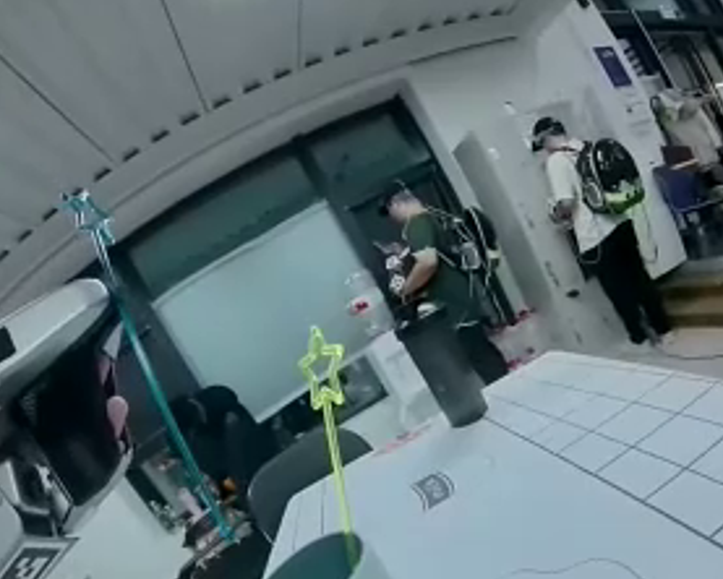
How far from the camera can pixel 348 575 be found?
7.53 inches

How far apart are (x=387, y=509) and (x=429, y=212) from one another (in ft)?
7.283

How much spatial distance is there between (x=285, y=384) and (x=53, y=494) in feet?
10.392

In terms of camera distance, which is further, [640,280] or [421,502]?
[640,280]

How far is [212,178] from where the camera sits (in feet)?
10.977

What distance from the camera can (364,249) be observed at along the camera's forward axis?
3.428 meters

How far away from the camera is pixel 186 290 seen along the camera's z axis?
327.2 cm

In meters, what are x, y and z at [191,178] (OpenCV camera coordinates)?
(-1.290, -0.903, 3.154)

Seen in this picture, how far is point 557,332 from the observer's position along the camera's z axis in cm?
282.2

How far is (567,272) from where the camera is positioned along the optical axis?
2.757m

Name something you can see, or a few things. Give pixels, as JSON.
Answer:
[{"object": "yellow star stick", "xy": [335, 449]}]

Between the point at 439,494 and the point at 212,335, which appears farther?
the point at 212,335

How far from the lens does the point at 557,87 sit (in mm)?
3482

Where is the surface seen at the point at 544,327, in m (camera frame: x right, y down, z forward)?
(1.413, 0.230, 2.934)

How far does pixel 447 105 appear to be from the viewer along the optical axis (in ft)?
10.973

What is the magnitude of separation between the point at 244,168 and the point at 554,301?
268.2cm

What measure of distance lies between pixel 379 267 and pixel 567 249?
58.14 inches

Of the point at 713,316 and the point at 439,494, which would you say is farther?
the point at 713,316
